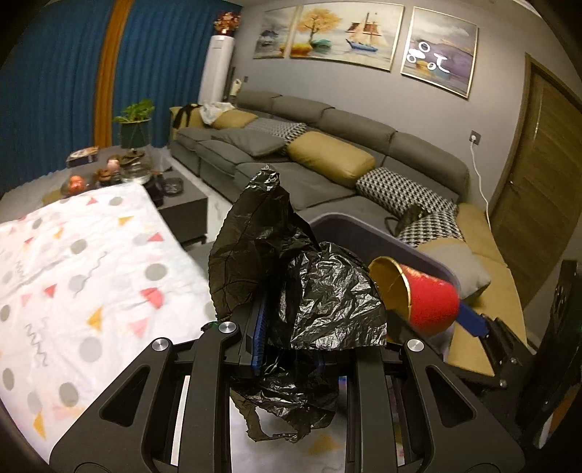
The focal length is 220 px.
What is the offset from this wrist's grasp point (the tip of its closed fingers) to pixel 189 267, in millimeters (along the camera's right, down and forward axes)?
(-126, 11, 129)

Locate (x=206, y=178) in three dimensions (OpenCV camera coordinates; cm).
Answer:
(-70.3, -45.3, 176.9)

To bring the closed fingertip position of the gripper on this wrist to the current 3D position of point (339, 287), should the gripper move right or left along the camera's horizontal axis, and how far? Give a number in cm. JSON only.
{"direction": "right", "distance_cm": 1.9}

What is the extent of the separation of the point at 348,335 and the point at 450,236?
72.6 centimetres

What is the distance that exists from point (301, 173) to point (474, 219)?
3.819ft

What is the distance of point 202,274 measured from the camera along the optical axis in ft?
0.850

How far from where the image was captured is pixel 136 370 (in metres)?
0.048

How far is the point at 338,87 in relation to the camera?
1.705 metres

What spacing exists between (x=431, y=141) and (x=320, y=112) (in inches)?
38.08

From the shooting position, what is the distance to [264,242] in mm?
91

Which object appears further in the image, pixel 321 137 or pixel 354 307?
pixel 321 137

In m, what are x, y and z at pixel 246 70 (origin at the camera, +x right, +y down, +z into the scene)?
(-0.564, -2.170, 2.368)

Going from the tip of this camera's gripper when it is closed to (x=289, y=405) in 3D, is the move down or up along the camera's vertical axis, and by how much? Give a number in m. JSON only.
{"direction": "down", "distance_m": 0.040}

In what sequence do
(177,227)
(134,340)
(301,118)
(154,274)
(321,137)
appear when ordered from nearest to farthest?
(134,340)
(154,274)
(177,227)
(321,137)
(301,118)

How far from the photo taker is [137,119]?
87.8 cm

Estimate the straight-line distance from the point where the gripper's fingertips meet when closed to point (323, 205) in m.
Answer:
1.032

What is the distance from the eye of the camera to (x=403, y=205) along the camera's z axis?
1.131m

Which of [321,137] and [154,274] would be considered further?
[321,137]

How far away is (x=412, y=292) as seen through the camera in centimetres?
12.3

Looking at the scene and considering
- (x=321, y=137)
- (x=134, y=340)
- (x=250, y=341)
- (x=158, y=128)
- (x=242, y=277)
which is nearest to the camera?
(x=250, y=341)

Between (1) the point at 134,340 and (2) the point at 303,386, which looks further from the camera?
(1) the point at 134,340

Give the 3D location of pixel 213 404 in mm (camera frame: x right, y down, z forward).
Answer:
(-20, 45, 43)

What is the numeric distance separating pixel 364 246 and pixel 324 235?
63 millimetres

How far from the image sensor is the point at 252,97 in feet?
7.208

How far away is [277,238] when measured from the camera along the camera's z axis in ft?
0.307

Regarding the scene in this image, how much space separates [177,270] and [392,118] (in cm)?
185.8

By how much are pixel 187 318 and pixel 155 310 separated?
3.8 cm
